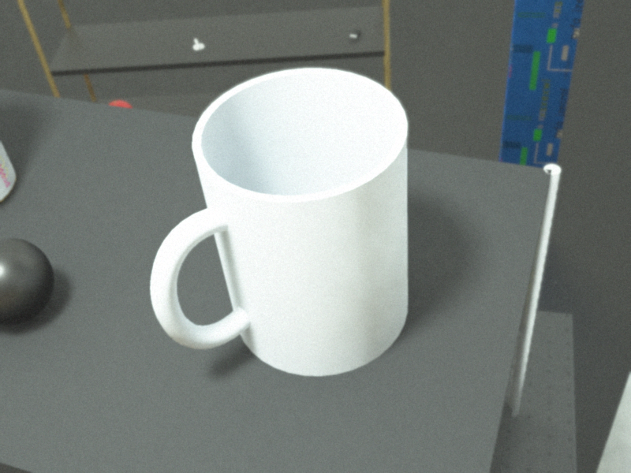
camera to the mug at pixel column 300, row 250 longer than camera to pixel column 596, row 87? No.
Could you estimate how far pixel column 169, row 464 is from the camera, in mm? 331 millimetres.
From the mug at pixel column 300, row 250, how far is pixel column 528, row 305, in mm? 266 millimetres.
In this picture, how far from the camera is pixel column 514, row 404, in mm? 599 millimetres.
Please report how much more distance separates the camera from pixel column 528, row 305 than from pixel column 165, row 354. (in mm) 145 millimetres.
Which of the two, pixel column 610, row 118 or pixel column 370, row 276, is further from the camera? Pixel column 610, row 118.
